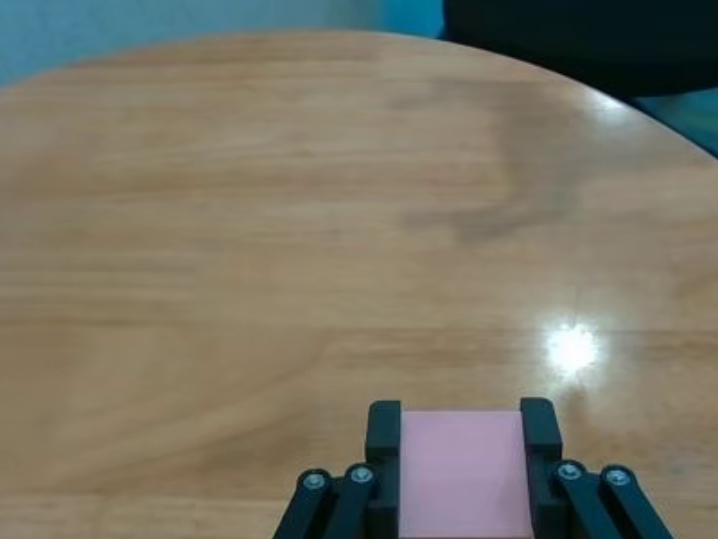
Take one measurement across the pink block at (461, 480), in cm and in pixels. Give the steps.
Actual size: about 2.8 cm
Opposite edges: (400, 483), (524, 477)
Size in pixels = sqrt((524 - 400)^2 + (483 - 477)^2) = 124 px
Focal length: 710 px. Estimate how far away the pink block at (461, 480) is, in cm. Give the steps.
Distance = focal length * actual size / size in pixels = 710 * 2.8 / 124 = 16.0 cm
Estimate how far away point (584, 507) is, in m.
0.137
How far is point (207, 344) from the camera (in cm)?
30.4
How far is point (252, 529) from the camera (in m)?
0.250
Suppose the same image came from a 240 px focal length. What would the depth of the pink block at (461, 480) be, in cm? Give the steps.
Distance = focal length * actual size / size in pixels = 240 * 2.8 / 124 = 5.4 cm
